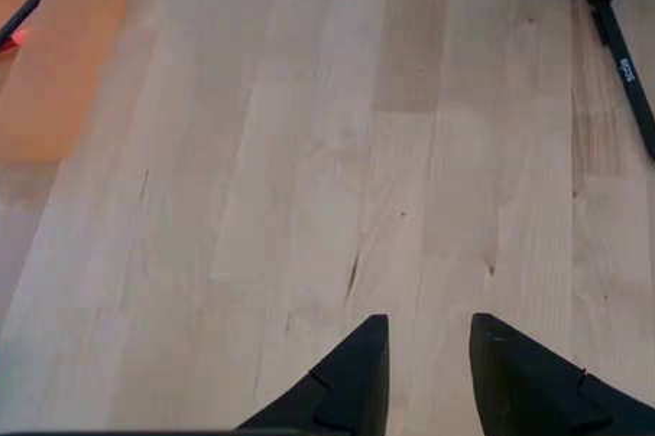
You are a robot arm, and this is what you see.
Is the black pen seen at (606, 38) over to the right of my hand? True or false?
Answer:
true
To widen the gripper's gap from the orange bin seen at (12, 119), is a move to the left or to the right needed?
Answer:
right
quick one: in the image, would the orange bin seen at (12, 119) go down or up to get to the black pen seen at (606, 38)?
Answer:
up
